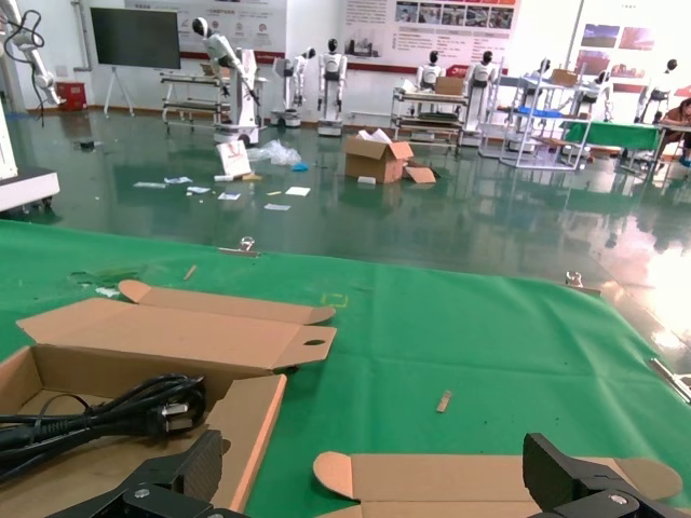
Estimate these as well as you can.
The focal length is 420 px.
Query: Point to the dark screen, then give the depth in m.
Result: 135,37, 4.7 m
Query: Where in the image can you see an open carton?
Result: 377,161
